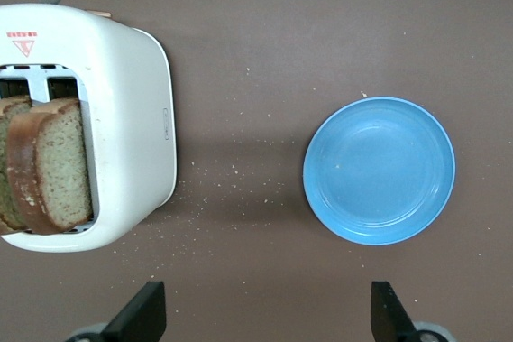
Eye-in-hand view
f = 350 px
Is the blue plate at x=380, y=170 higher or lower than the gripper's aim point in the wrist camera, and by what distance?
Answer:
17 mm up.
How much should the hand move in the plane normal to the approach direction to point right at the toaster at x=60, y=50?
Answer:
181 mm left; 138 mm up.
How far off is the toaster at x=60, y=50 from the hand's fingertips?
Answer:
265 mm.
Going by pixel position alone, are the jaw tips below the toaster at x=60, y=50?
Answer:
Yep.
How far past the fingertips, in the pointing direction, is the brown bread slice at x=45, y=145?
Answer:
98 mm.
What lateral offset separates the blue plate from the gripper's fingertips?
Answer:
129 mm right.
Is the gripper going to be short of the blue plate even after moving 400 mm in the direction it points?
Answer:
Nope.
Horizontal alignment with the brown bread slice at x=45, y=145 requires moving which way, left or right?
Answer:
Left.
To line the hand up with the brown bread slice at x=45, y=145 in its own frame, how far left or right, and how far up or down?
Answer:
172 mm left; 62 mm up.
